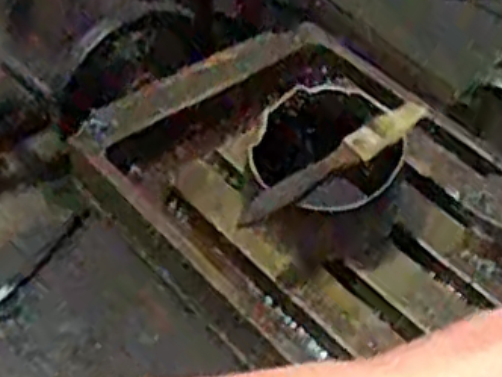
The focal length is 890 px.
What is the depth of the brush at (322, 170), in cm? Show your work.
Edges: (238, 224), (425, 105)
Real size across the view ≈ 14.4 cm
Size in the image = sqrt((425 - 238)^2 + (224 - 105)^2) = 222 px
Depth = focal length * real size / size in the image = 890 * 14.4 / 222 = 57.7 cm
